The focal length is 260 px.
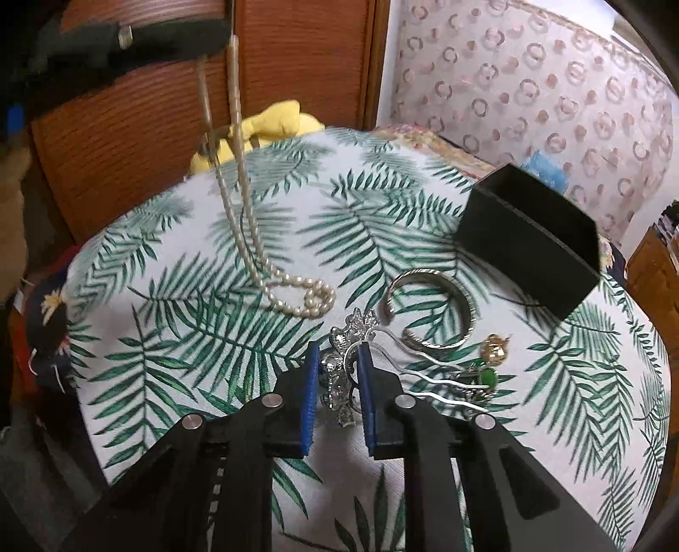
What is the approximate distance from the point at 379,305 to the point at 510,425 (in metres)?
0.12

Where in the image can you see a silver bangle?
[429, 310]

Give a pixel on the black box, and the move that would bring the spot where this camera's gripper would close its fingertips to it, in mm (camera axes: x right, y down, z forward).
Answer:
(531, 238), offset (144, -73, 26)

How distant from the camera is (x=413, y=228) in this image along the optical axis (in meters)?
0.22

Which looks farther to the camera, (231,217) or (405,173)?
(405,173)

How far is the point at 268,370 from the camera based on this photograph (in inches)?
5.44

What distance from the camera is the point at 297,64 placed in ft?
2.43

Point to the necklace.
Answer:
(297, 293)

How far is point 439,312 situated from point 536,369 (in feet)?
0.28

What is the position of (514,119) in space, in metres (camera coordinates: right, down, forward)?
(1.280, -1.212, 1.278)

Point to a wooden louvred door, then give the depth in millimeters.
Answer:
[170,106], 547 millimeters

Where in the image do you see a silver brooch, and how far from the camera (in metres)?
(340, 382), 0.114 metres

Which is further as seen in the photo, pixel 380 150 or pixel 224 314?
pixel 380 150

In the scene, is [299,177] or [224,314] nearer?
[224,314]

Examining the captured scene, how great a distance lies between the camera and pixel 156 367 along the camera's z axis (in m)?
0.13

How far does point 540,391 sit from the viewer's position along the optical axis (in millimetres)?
126

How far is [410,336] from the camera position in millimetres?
151

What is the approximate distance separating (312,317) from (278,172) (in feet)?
0.67

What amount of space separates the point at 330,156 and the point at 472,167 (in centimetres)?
109.2

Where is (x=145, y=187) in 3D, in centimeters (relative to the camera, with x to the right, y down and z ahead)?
(-64.1, -32.8, 64.9)

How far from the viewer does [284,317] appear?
0.16m

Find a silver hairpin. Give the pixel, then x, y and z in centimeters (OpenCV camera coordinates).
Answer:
(441,382), at (5.9, 5.5, 13.4)

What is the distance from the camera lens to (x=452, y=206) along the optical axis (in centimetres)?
25.3
